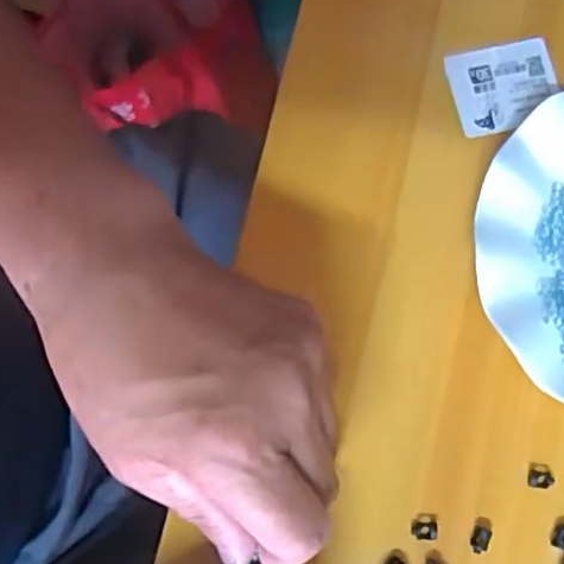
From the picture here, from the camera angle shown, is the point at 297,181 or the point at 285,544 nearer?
the point at 285,544

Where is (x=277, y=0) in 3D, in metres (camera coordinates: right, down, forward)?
(0.001, -0.287, 0.797)

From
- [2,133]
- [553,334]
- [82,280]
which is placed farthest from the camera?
[553,334]

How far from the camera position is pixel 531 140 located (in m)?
0.37

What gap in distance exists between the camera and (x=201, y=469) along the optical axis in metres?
0.22

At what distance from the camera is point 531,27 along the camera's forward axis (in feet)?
1.33

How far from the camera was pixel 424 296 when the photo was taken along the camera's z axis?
0.36 m

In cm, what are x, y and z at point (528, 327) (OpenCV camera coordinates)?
(12.3, 2.2, 34.1)

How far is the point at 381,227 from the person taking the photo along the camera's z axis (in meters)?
0.38

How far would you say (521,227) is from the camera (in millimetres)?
359

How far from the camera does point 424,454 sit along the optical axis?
341mm

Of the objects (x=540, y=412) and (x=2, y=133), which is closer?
(x=2, y=133)

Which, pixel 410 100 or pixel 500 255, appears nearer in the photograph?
pixel 500 255

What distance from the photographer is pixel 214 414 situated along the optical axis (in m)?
0.22

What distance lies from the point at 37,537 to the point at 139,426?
214 millimetres

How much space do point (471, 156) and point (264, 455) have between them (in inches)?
9.15

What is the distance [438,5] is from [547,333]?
19.1 cm

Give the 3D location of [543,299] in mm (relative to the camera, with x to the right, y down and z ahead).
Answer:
(132, 8, 348)

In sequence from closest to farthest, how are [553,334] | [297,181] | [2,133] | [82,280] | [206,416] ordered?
[206,416] < [82,280] < [2,133] < [553,334] < [297,181]

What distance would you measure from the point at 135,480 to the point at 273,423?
0.203ft

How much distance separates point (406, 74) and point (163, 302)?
22.4 cm

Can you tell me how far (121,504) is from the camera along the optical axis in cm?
41.5

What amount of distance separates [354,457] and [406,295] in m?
0.09
